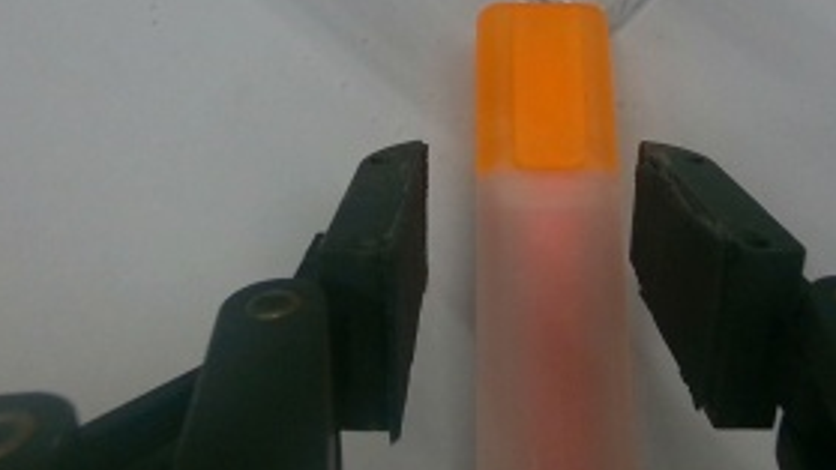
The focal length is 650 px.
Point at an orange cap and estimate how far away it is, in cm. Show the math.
Location: (543, 76)
Edge pixels: (477, 88), (609, 88)
Size in pixels = 609 − 477 = 132 px
Actual size ≈ 2.4 cm
Distance = focal length × actual size / size in pixels = 650 × 2.4 / 132 = 11.8 cm
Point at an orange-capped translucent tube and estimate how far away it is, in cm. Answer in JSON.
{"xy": [558, 462], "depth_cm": 8.5}
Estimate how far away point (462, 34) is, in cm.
14.3
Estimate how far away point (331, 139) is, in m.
0.135
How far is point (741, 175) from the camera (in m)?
0.131
